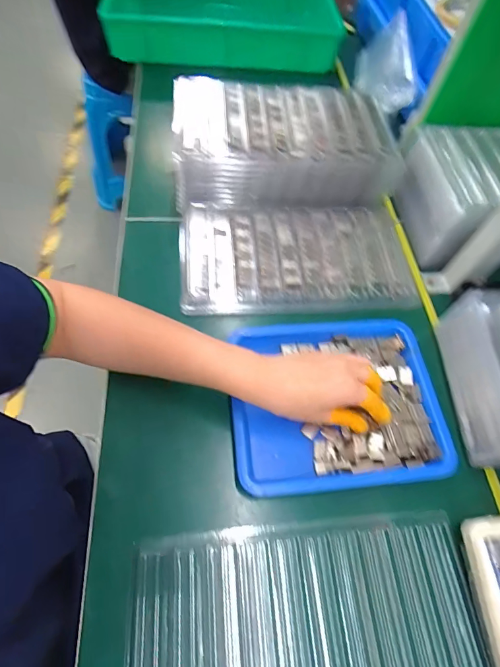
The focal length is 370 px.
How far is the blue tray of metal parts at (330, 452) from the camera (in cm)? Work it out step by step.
Endpoints: (230, 415), (443, 415)
Physical span ≈ 22.4 cm
Span in the image = 443 - 230 = 213 px
Distance from the camera = focal length × physical span / span in the image = 370 × 22.4 / 213 = 38.9 cm
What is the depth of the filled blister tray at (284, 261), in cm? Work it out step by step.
Endpoints: (180, 262), (407, 262)
Physical span ≈ 29.5 cm
Span in the image = 407 - 180 = 227 px
Distance from the camera = focal length × physical span / span in the image = 370 × 29.5 / 227 = 48.1 cm
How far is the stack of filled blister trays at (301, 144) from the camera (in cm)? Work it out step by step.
Endpoints: (173, 152), (397, 143)
Physical span ≈ 31.8 cm
Span in the image = √((397 - 173)² + (152 - 143)²) = 224 px
Distance from the camera = focal length × physical span / span in the image = 370 × 31.8 / 224 = 52.5 cm
